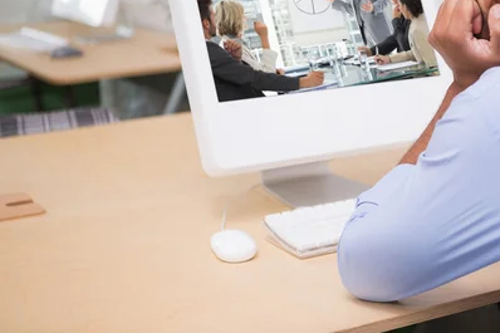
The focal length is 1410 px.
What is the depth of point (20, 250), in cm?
209.6
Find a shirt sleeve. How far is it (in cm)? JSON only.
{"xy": [436, 214], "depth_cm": 178.3}
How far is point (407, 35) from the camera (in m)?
2.332
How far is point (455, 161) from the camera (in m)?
1.764
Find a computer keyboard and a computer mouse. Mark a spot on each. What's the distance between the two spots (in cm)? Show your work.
Computer keyboard: at (310, 228), depth ≈ 213.1 cm
Computer mouse: at (233, 245), depth ≈ 206.2 cm
Difference in the image plane ≈ 11.2 cm
Depth difference = 213.1 - 206.2 = 6.9 cm
Total distance = √(difference in the image plane² + depth difference²) = √(11.2² + 6.9²) = 13.2 cm
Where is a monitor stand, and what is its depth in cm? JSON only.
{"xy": [309, 185], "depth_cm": 237.1}
